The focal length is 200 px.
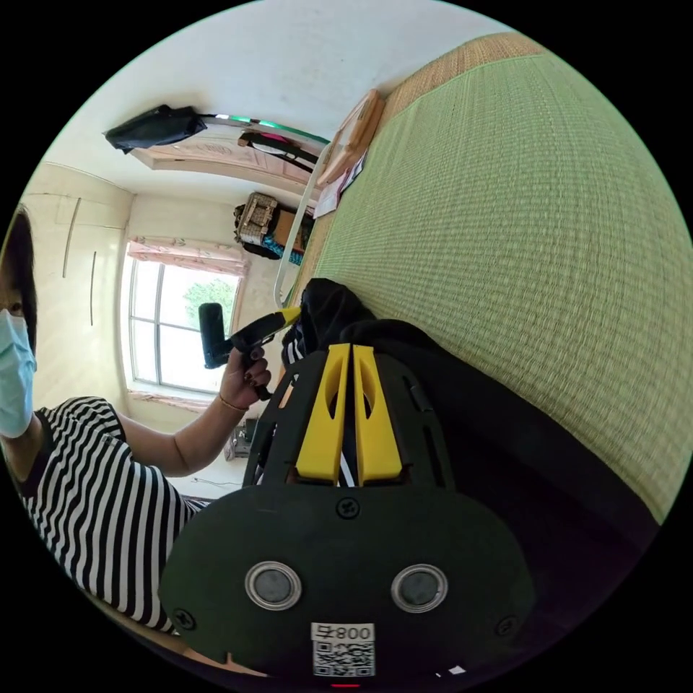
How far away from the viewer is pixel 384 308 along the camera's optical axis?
0.332 m

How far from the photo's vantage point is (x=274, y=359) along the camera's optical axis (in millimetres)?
4058

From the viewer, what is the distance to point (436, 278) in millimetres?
237

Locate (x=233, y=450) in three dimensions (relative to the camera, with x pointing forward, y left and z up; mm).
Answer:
(3802, 2598, -2191)

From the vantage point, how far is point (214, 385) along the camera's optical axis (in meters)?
4.069

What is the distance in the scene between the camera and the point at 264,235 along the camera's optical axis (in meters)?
2.389

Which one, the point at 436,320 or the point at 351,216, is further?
the point at 351,216

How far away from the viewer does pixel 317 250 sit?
82.2cm

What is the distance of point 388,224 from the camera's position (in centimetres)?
35.5

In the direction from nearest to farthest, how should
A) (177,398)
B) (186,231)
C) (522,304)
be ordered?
(522,304) < (186,231) < (177,398)

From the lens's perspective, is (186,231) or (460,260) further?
(186,231)

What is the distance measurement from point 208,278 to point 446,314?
163.09 inches

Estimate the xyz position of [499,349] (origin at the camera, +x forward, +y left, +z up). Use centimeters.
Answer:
(15.6, -13.8, 0.3)

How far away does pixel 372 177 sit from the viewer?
0.460 meters

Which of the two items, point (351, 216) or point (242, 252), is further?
point (242, 252)

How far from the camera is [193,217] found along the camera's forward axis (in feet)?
7.896

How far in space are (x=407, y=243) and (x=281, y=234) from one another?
9.389 ft

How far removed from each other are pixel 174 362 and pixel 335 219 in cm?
482.9

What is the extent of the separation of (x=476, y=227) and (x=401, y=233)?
0.511 feet

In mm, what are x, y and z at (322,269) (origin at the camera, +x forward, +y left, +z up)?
(694, 98, 298)

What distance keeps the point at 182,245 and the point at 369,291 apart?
158.78 inches

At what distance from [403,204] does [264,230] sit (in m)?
2.646

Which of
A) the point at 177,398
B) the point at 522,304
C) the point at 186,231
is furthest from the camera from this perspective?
the point at 177,398
